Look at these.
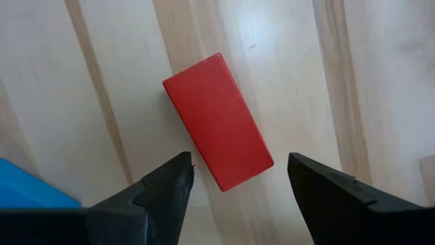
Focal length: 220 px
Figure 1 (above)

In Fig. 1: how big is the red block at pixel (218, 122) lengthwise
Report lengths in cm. 5.9 centimeters
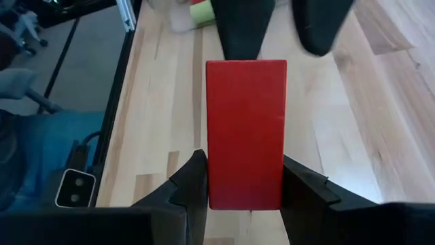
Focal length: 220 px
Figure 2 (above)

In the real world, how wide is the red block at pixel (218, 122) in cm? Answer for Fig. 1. 2.9 centimeters
